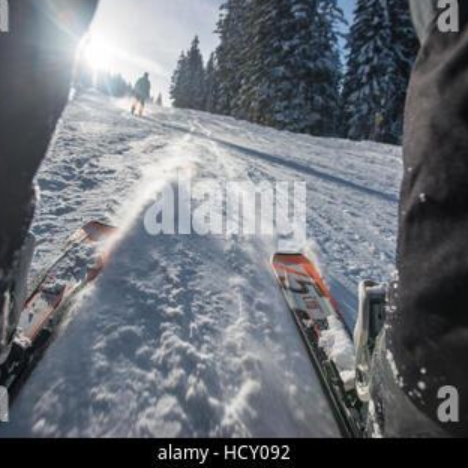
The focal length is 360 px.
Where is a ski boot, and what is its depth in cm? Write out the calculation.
Location: (368, 333)
Edge pixels: (362, 401), (372, 281)
Size in the image = √((372 − 362)² + (401 − 281)²) = 120 px
Physical size ≈ 26.6 cm
Distance from the camera = focal length × physical size / size in the image = 360 × 26.6 / 120 = 79.8 cm
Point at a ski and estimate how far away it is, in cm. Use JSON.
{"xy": [48, 309], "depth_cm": 81.7}
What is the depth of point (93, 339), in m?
0.725
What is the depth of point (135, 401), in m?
0.637
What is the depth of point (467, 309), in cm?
43.4
